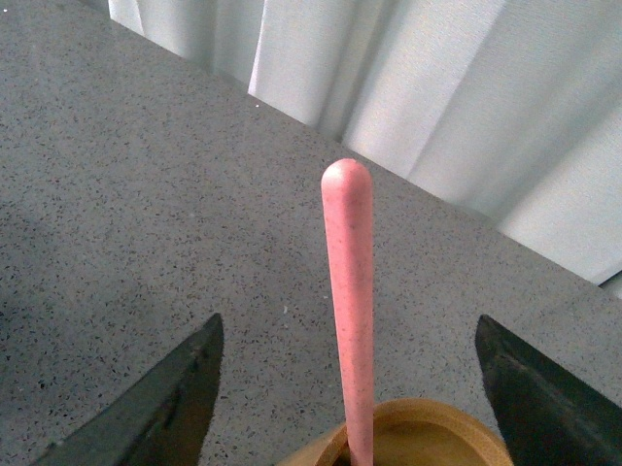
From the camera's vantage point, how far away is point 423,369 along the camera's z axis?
278mm

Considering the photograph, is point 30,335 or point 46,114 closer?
point 30,335

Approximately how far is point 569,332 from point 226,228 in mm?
306

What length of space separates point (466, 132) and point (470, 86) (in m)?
0.05

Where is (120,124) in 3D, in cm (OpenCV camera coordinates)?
(-17.3, -10.3, 34.7)

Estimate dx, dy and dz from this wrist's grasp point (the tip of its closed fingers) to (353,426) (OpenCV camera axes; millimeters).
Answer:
(3, 28, 2)

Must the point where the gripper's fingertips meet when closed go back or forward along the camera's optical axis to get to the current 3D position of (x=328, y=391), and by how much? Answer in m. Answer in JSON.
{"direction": "forward", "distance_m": 0.150}

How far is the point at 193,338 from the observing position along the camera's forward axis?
8.9cm

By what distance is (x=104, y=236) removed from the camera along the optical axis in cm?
27.8

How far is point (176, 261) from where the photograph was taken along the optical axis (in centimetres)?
27.9

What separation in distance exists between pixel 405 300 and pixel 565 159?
0.632 ft

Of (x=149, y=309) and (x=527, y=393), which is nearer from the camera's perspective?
(x=527, y=393)

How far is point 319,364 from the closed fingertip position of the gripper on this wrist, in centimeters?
17.1

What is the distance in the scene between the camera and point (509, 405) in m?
0.08

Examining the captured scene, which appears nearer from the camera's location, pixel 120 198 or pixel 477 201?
pixel 120 198

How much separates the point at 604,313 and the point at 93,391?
424 mm

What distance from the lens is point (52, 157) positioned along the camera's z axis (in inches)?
12.14

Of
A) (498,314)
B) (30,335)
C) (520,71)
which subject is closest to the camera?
(30,335)

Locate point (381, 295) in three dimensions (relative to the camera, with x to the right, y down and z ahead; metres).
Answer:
(0.055, 0.046, 0.308)

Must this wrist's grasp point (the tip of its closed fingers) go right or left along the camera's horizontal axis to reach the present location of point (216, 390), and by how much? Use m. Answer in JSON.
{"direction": "left", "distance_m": 0.031}

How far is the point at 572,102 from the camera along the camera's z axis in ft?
1.06

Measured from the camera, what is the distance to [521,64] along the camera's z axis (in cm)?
29.5

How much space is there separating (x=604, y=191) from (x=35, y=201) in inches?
17.94

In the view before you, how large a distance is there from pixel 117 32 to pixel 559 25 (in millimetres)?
433

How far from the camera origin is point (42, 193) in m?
0.29

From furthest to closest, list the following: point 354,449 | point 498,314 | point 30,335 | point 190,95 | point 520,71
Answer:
point 190,95, point 498,314, point 520,71, point 30,335, point 354,449

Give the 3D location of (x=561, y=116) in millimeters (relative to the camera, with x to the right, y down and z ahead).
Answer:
(218, -107, 335)
